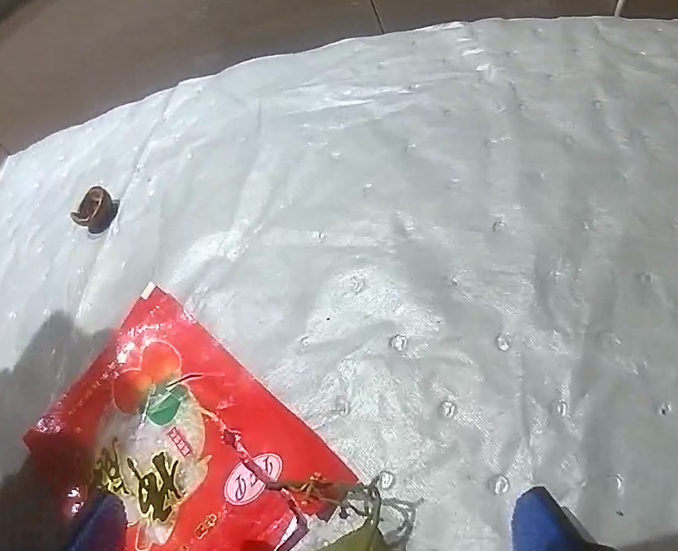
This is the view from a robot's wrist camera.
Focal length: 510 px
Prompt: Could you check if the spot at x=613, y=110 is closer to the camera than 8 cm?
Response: No

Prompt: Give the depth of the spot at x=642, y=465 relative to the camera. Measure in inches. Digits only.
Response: 4.6

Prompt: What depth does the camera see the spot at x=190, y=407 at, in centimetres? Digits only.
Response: 17.1

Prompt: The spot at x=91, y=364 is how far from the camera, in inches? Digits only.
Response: 8.0

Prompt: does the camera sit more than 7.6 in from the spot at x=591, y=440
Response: No

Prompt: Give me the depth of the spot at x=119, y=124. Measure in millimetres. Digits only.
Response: 320

